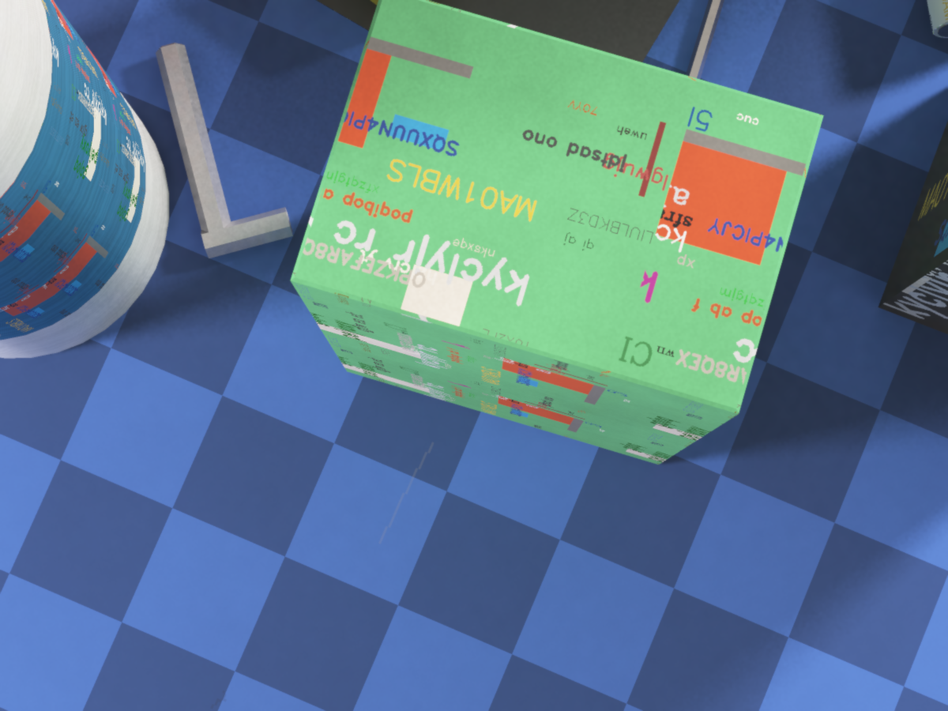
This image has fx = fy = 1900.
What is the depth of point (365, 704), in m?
0.541
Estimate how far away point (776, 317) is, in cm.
55.4
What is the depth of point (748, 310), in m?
0.382
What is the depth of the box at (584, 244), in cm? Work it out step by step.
Physical span: about 9.3 cm
Edges: (326, 169), (770, 298)
Span in the image = sqrt((770 - 326)^2 + (298 - 169)^2) = 462 px
Depth = focal length * physical span / span in the image = 1900 * 9.3 / 462 = 38.2 cm
